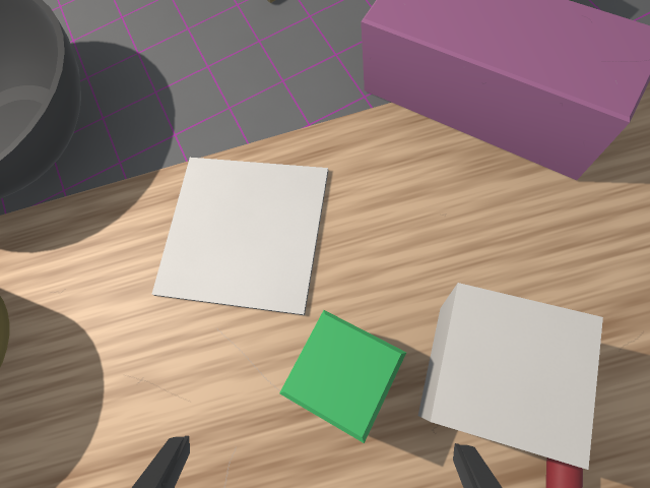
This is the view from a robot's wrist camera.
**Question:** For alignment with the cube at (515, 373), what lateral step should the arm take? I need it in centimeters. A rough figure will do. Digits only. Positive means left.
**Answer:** -6

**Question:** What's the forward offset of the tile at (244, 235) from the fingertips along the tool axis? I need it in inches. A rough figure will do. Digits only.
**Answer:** 4

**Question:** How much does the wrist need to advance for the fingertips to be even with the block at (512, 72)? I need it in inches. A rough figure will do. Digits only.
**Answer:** 3

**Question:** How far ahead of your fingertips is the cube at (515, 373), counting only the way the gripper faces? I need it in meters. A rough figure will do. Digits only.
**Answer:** 0.02

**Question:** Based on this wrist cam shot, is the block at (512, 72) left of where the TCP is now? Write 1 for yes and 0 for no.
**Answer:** 0

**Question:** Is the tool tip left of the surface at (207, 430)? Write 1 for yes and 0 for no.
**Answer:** 0

